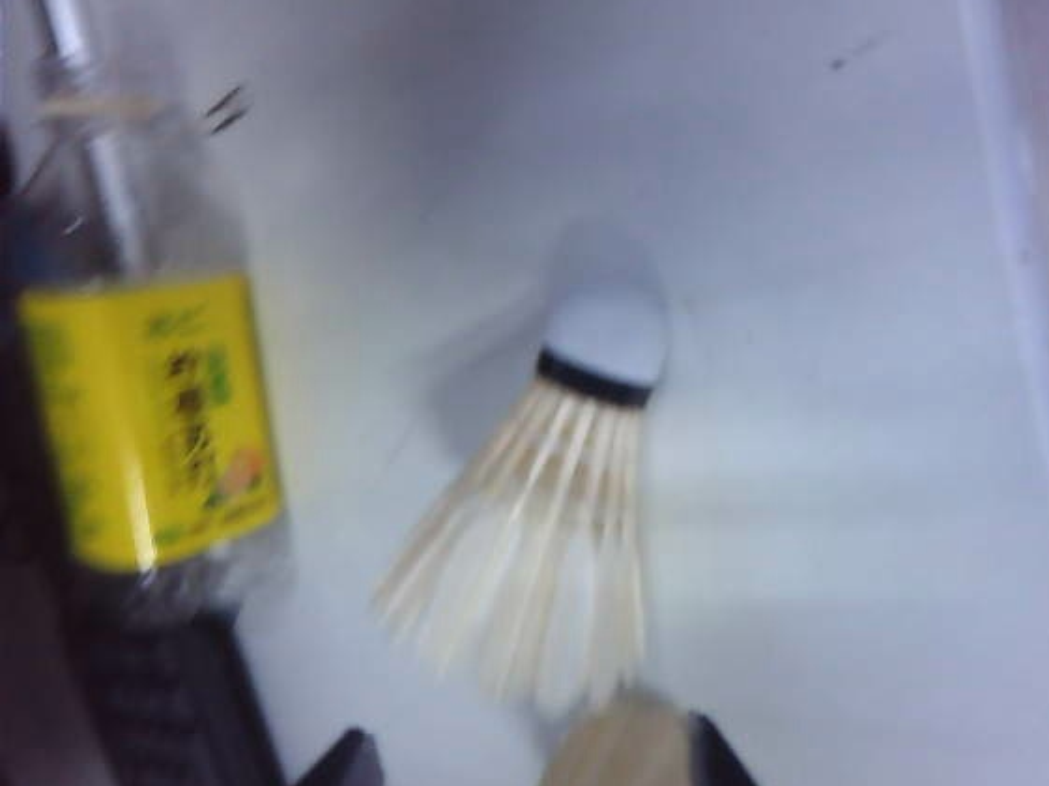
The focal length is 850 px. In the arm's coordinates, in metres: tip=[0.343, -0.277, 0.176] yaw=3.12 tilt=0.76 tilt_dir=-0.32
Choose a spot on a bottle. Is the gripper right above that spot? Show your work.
Bottle: pixel (135, 309)
Spot straight below the gripper: (909, 499)
Gap right in the image ≈ -0.208 m
Gap up in the image ≈ 0.015 m
Image right, in the arm's axes = (cos(yaw), sin(yaw)) = (cos(3.12), sin(3.12)) = (-1.000, 0.022)
Image up, in the arm's axes = (-sin(yaw), cos(yaw)) = (-0.022, -1.000)
Move = gap right × image right + gap up × image up = -0.208 × (-1.000, 0.022) + 0.015 × (-0.022, -1.000) = (0.208, -0.020) m
New position = tip + move = (0.343, -0.277) + (0.208, -0.020) = (0.551, -0.297) m
Length of the move = √(0.208² + (-0.020)²) = 0.209 m
Lined up (within 0.02 m)? 0.209 ≥ 0.02, so no
